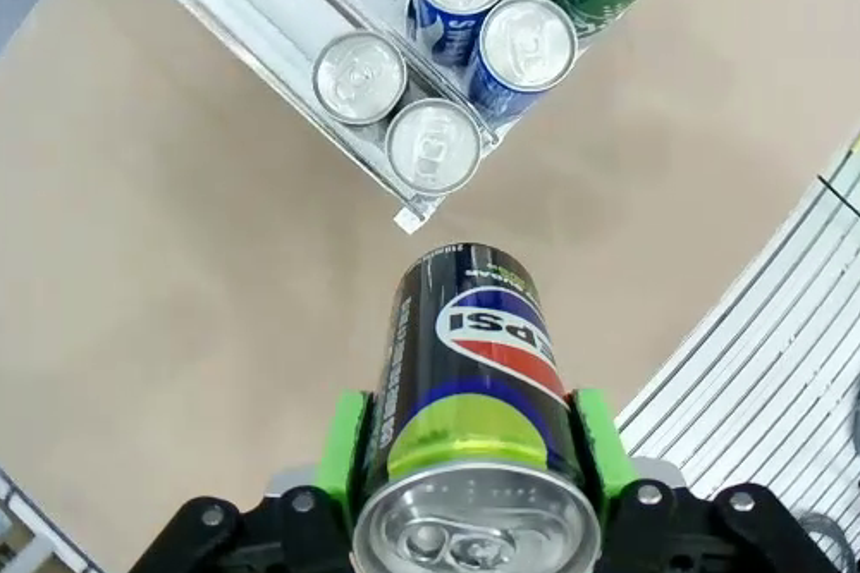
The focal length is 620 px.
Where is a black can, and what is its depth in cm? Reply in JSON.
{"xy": [479, 525], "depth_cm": 10.7}
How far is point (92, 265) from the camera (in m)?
0.43
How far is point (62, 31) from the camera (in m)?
0.42
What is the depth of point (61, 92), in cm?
42.2
